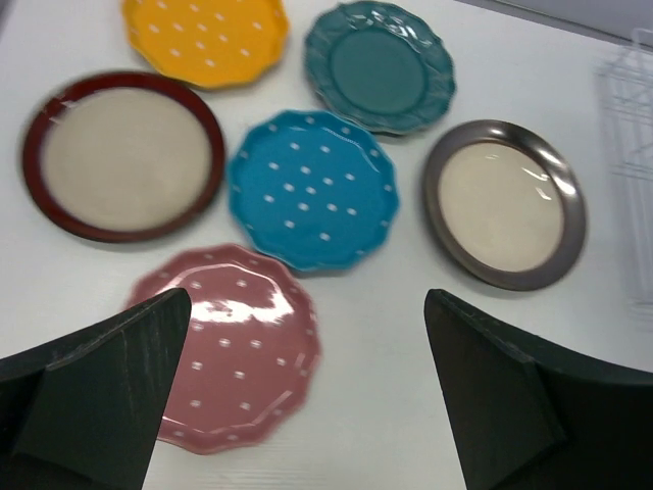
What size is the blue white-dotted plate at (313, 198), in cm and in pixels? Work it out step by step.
Physical size: about 18.8 cm
Edges: (237, 153), (388, 228)
Size in pixels = sqrt((388 - 237)^2 + (228 - 153)^2) = 169 px
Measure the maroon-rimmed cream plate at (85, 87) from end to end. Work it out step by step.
Physical size: about 19.9 cm
Edges: (22, 156), (224, 156)
Size in pixels = 224 - 22 = 202 px
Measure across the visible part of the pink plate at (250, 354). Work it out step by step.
Physical size: about 19.1 cm
Edges: (207, 249), (252, 443)
Size in pixels = sqrt((252 - 207)^2 + (443 - 249)^2) = 199 px
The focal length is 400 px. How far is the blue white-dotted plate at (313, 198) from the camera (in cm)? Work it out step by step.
Distance = focal length * physical size / size in pixels = 400 * 18.8 / 169 = 44.5 cm
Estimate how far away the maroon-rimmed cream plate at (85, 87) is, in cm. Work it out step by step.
Distance = focal length * physical size / size in pixels = 400 * 19.9 / 202 = 39.4 cm
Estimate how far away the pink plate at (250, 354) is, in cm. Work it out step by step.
Distance = focal length * physical size / size in pixels = 400 * 19.1 / 199 = 38.4 cm
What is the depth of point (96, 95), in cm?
43.6
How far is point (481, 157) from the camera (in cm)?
51.6
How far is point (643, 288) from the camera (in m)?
0.517
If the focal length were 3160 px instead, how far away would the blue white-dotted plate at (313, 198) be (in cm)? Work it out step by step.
Distance = focal length * physical size / size in pixels = 3160 * 18.8 / 169 = 351.5 cm
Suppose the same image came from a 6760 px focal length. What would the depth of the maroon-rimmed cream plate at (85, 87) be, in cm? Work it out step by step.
Distance = focal length * physical size / size in pixels = 6760 * 19.9 / 202 = 666.0 cm
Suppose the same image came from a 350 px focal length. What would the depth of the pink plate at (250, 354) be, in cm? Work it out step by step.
Distance = focal length * physical size / size in pixels = 350 * 19.1 / 199 = 33.6 cm
